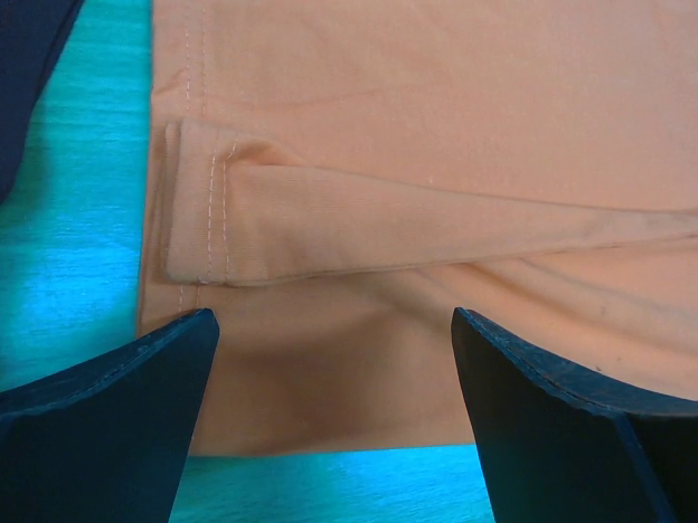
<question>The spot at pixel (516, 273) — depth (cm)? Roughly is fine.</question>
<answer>19</answer>
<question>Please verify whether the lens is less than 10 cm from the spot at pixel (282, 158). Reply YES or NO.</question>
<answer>NO.</answer>
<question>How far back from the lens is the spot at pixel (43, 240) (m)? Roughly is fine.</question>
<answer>0.14</answer>
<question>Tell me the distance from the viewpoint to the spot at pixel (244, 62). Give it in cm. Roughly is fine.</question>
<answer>16</answer>
